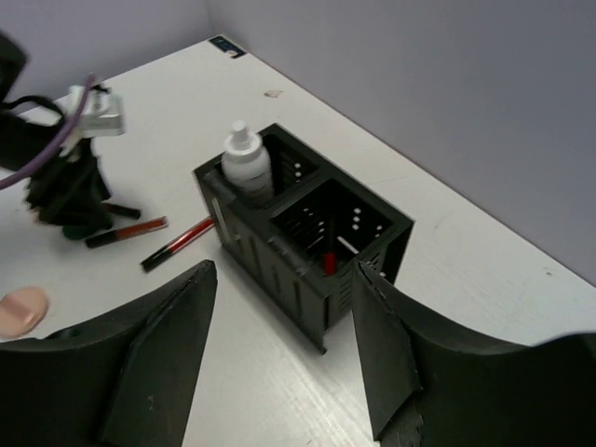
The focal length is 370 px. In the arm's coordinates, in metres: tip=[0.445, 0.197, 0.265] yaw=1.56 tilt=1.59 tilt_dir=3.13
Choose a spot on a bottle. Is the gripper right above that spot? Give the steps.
Bottle: pixel (247, 163)
Where the gripper would land: (298, 416)
Error right in the picture: about -0.043 m
Error up in the picture: about 0.173 m
Picture right, in the arm's axes = (cos(yaw), sin(yaw)) = (cos(1.56), sin(1.56)) = (0.011, 1.000)
Picture up, in the arm's axes = (-sin(yaw), cos(yaw)) = (-1.000, 0.011)
Move = error right * picture right + error up * picture up = -0.043 * (0.011, 1.000) + 0.173 * (-1.000, 0.011) = (-0.173, -0.041) m
Goal = tip + move = (0.445, 0.197) + (-0.173, -0.041) = (0.272, 0.156) m
Distance to move = sqrt((-0.173)^2 + (-0.041)^2) = 0.178 m
Lined up (within 0.02 m)? 0.178 >= 0.02, so no
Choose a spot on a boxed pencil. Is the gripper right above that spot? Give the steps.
Boxed pencil: pixel (329, 259)
Where the gripper would land: (298, 416)
Error right in the picture: about 0.034 m
Error up in the picture: about 0.155 m
Picture right, in the arm's axes = (cos(yaw), sin(yaw)) = (cos(1.56), sin(1.56)) = (0.011, 1.000)
Picture up, in the arm's axes = (-sin(yaw), cos(yaw)) = (-1.000, 0.011)
Move = error right * picture right + error up * picture up = 0.034 * (0.011, 1.000) + 0.155 * (-1.000, 0.011) = (-0.155, 0.036) m
Goal = tip + move = (0.445, 0.197) + (-0.155, 0.036) = (0.290, 0.233) m
Distance to move = sqrt((-0.155)^2 + 0.036^2) = 0.159 m
Lined up (within 0.02 m)? 0.159 >= 0.02, so no
